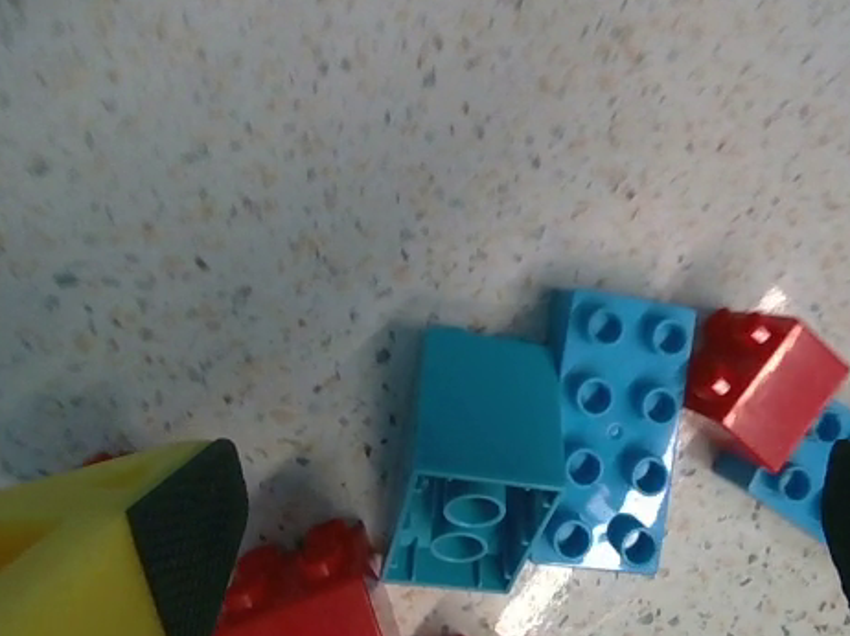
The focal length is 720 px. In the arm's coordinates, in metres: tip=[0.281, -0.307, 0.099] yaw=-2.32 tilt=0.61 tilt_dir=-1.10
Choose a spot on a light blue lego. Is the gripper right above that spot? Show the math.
Light blue lego: pixel (620, 348)
Spot straight below the gripper: (468, 405)
Gap right in the picture: about 0.037 m
Gap up in the picture: about 0.011 m
Picture right, in the arm's axes = (cos(yaw), sin(yaw)) = (cos(-2.32), sin(-2.32)) = (-0.681, -0.732)
Picture up, in the arm's axes = (-sin(yaw), cos(yaw)) = (0.732, -0.681)
Move = gap right * picture right + gap up * picture up = 0.037 * (-0.681, -0.732) + 0.011 * (0.732, -0.681) = (-0.017, -0.035) m
Target = tip + move = (0.281, -0.307) + (-0.017, -0.035) = (0.264, -0.342) m
Length of the move = sqrt((-0.017)^2 + (-0.035)^2) = 0.039 m
Lined up (within 0.02 m)? 0.039 >= 0.02, so no
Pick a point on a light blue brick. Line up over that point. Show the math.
Light blue brick: pixel (792, 493)
Spot straight below the gripper: (468, 405)
Gap right in the picture: about 0.080 m
Gap up in the picture: about -0.025 m
Picture right, in the arm's axes = (cos(yaw), sin(yaw)) = (cos(-2.32), sin(-2.32)) = (-0.681, -0.732)
Picture up, in the arm's axes = (-sin(yaw), cos(yaw)) = (0.732, -0.681)
Move = gap right * picture right + gap up * picture up = 0.080 * (-0.681, -0.732) + (-0.025) * (0.732, -0.681) = (-0.073, -0.042) m
Target = tip + move = (0.281, -0.307) + (-0.073, -0.042) = (0.208, -0.349) m
Length of the move = sqrt((-0.073)^2 + (-0.042)^2) = 0.084 m
Lined up to begin with (within 0.02 m)? 0.084 >= 0.02, so no
